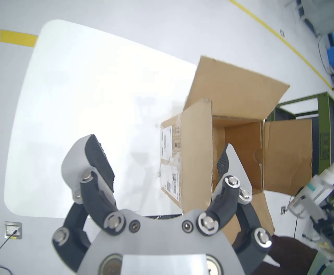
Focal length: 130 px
**Distance, the point at (76, 265) to the box at pixel (195, 146)?**
Approx. 207 millimetres

**Tell me the distance from the camera to the point at (219, 68).**
Approx. 257 millimetres

**What distance is the point at (172, 102) from the camera at?**
Approx. 467 millimetres

**Checking: how far is the point at (84, 118) from my camera right now?**
Approx. 365 millimetres

